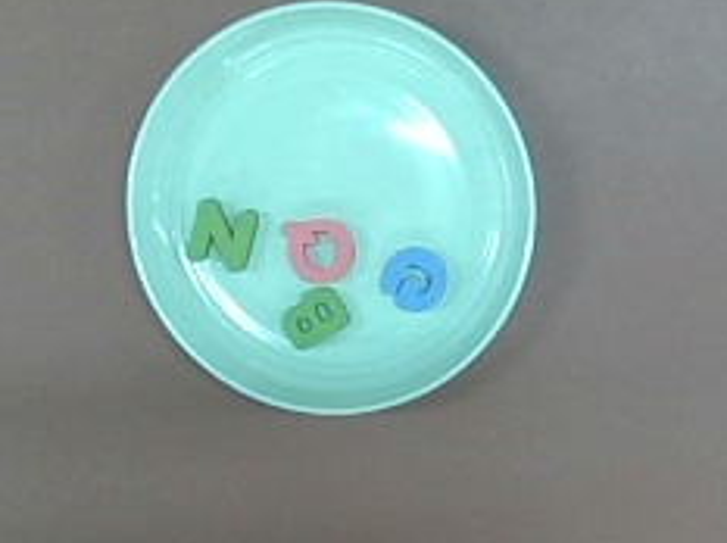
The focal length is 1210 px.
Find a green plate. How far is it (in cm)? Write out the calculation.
Pixel: (341, 104)
Edges: (184, 61), (478, 355)
Size in pixels = sqrt((478 - 184)**2 + (355 - 61)**2) = 416 px
Actual size ~ 19.9 cm
Distance from the camera = focal length * actual size / size in pixels = 1210 * 19.9 / 416 = 57.9 cm
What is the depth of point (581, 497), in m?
0.630
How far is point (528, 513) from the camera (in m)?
0.633
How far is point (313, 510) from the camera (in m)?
0.635
